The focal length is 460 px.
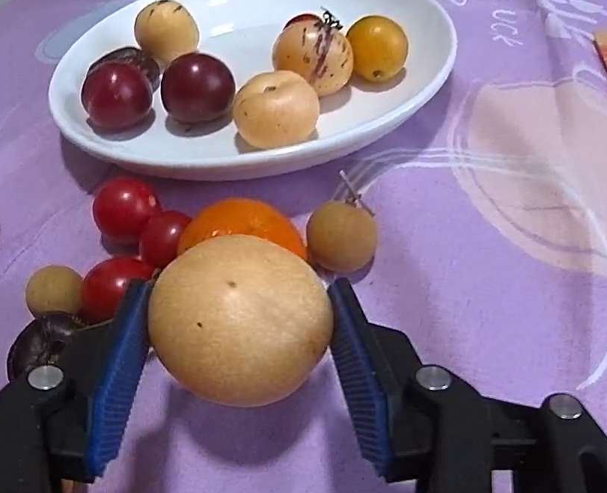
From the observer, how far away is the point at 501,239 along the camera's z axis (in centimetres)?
19.0

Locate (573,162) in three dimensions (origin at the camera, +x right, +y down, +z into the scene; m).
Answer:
(0.146, -0.038, 0.212)

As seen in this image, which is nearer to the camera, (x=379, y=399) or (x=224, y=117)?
(x=379, y=399)

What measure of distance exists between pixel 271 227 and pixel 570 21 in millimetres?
341

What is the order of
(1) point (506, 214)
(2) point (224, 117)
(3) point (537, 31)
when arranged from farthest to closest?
(3) point (537, 31)
(2) point (224, 117)
(1) point (506, 214)

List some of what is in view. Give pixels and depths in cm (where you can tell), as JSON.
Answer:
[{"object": "dark purple fruit", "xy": [42, 343], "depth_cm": 14.8}, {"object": "white oval plate", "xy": [394, 125]}, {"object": "round tan pear", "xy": [239, 328], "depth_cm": 10.0}]

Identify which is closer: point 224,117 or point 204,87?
point 204,87

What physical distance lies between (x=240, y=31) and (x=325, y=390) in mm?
276

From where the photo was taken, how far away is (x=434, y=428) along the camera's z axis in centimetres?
7.2

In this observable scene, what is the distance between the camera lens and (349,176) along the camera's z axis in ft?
0.717

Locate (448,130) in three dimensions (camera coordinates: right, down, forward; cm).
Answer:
(8.1, -6.1, 23.7)

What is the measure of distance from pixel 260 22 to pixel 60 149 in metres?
0.182

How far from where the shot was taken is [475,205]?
20.3cm

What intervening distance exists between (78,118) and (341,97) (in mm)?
153

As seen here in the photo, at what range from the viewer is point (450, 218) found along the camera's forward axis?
0.654ft

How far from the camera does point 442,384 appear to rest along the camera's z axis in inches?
3.12

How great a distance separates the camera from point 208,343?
0.326ft

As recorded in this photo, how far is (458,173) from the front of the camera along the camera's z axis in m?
0.217
